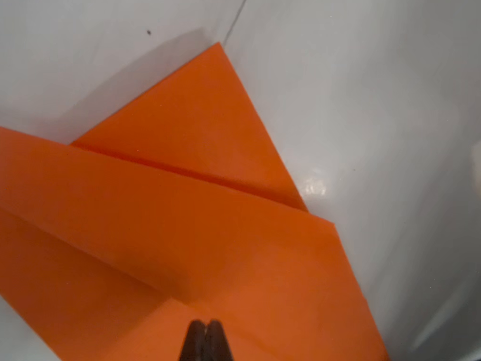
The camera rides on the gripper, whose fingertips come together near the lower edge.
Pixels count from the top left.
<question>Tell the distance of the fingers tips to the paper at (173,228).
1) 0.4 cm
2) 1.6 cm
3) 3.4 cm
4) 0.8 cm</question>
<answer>3)</answer>
